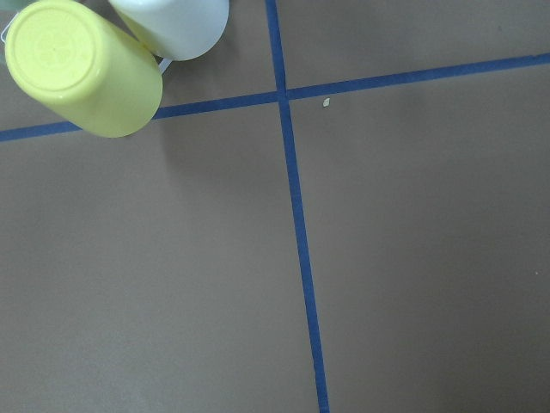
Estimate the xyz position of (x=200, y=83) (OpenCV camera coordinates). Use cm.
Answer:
(-6.9, -11.7, 37.2)

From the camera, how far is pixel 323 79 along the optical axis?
0.371 meters

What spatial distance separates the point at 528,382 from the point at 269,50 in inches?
15.96

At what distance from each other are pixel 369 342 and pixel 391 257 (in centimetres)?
8.5

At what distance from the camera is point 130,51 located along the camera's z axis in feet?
0.808

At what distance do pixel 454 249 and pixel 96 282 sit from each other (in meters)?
0.343

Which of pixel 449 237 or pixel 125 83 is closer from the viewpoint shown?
pixel 125 83

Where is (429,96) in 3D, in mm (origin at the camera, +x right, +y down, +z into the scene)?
(143, -104, 371)

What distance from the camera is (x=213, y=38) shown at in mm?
287

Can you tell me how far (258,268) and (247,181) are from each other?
0.084 m

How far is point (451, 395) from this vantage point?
390mm

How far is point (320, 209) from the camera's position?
14.92 inches

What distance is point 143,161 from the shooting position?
1.235 feet

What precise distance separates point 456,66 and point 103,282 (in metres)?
0.390

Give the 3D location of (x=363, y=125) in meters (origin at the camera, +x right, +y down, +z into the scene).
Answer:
(0.082, -0.078, 0.373)

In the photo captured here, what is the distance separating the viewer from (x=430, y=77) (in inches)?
14.56

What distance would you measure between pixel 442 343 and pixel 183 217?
0.277 m

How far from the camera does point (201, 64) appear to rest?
37.1 cm

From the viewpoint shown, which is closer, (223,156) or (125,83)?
(125,83)

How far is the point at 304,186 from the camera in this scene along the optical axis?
1.239 feet
